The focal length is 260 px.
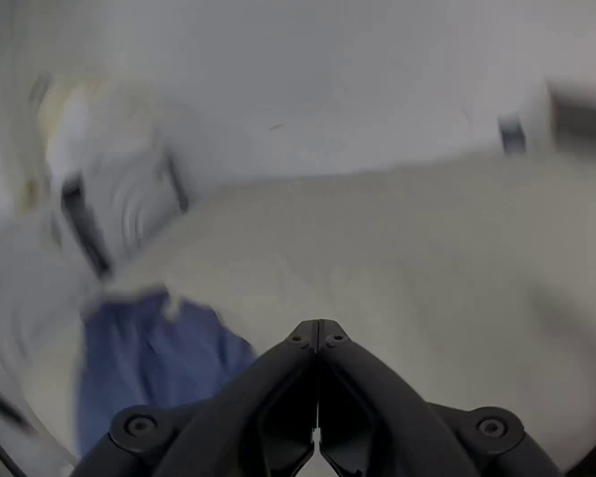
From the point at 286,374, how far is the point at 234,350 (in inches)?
13.65

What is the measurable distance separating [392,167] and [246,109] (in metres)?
0.79

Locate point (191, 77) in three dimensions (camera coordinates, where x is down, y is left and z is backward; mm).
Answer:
(-805, 568, -1062)

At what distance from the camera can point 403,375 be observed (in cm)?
31.5

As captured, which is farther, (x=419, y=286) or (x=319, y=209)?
(x=319, y=209)

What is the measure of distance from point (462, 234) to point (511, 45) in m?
1.20

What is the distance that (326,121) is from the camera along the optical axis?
1.11m

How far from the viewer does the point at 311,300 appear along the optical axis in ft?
1.53

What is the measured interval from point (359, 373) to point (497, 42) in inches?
62.24

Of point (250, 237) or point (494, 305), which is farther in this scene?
point (250, 237)

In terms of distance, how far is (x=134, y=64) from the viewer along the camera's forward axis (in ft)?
3.38

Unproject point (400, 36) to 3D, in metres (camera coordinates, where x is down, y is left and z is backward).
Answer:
(-0.921, -0.462, -0.855)

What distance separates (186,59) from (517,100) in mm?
1786

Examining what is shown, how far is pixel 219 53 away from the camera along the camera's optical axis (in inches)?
38.88

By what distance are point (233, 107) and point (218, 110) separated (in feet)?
0.28

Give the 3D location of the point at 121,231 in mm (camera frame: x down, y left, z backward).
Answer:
(-11, 691, -851)

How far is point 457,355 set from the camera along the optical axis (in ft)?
1.05

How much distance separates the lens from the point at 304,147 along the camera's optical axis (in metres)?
1.19

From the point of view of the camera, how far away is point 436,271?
491 mm

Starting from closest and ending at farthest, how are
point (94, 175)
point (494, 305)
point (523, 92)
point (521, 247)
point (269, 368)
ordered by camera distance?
point (269, 368) < point (494, 305) < point (521, 247) < point (94, 175) < point (523, 92)

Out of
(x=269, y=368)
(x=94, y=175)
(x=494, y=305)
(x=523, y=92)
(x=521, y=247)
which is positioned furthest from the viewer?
(x=523, y=92)

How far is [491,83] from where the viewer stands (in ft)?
2.87
